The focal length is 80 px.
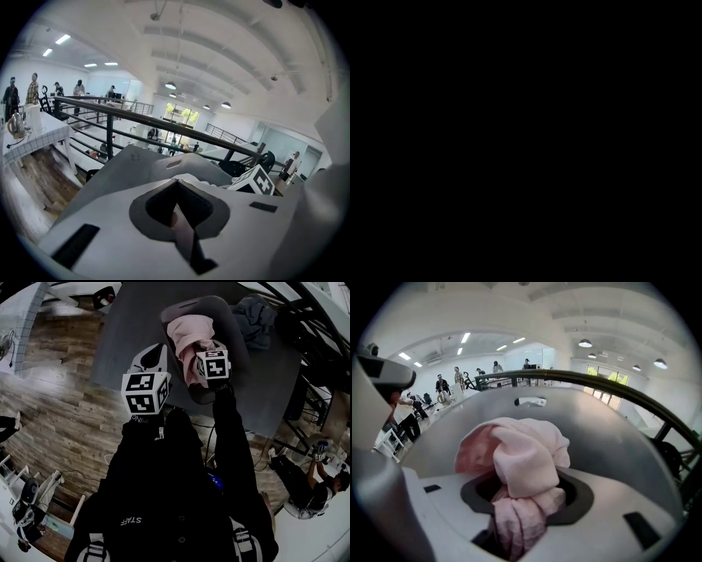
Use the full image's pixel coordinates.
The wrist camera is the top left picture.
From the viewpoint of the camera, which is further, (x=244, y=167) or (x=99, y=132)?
(x=99, y=132)

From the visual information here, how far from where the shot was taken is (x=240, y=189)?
0.130m

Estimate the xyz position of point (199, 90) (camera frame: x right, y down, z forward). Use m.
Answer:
(1.651, -3.505, 5.367)

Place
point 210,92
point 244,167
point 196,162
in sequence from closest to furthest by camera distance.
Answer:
point 196,162 → point 244,167 → point 210,92

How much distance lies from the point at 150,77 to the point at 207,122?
5.552 meters

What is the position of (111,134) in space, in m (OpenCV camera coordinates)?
(-0.706, -0.049, 0.766)

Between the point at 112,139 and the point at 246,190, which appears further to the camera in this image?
the point at 112,139

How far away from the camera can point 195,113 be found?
6632mm

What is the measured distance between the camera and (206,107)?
20.192 ft

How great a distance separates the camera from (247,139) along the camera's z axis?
3.519 metres

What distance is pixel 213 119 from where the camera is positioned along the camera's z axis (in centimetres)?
677.7

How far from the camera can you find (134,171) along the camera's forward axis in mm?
441

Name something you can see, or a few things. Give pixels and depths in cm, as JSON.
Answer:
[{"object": "basket", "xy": [180, 164], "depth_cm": 32.8}]

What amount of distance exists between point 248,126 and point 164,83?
628.2 cm

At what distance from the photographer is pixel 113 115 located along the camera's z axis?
26.51 inches

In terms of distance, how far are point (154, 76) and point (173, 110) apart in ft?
9.707

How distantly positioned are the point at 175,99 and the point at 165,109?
1102mm

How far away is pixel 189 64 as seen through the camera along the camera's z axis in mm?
3121
